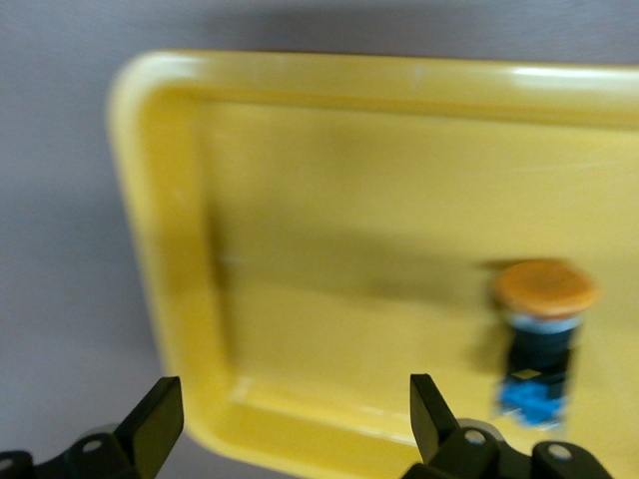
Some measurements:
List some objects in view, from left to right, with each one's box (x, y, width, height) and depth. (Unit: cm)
yellow plastic tray: [110, 52, 529, 427]; 20.8 cm
bottle with orange cap: [495, 259, 102, 168]; 16.3 cm

